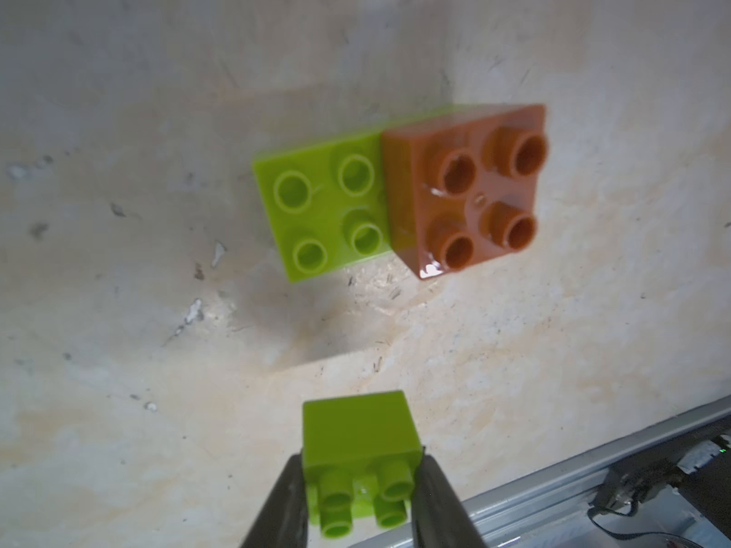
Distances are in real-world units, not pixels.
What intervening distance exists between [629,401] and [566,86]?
229mm

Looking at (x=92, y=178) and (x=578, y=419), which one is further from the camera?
(x=578, y=419)

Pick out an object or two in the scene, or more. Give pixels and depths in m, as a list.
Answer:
- long lime-green brick (320, 213): 0.080 m
- square lime-green brick (359, 436): 0.082 m
- table (93, 332): 0.091 m
- brown brick (468, 185): 0.068 m

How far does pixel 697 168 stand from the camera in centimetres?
14.3

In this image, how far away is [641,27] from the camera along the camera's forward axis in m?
0.106

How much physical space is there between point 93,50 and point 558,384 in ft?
0.786

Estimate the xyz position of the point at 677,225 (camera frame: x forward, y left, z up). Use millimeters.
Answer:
(157, -150, 22)

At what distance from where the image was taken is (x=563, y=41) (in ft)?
0.328

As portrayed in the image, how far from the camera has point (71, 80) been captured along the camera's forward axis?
0.067m

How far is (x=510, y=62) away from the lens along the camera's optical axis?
0.320 ft

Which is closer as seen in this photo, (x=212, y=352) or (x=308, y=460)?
(x=308, y=460)

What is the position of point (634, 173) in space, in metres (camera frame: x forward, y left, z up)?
(0.133, -0.110, 0.038)

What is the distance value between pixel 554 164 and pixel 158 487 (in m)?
0.202

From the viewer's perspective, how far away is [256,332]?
0.109 metres

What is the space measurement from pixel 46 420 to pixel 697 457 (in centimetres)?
46.1

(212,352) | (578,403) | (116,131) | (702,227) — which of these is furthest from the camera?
(578,403)

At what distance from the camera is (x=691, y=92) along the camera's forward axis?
0.124m

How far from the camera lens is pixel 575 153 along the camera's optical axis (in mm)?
119
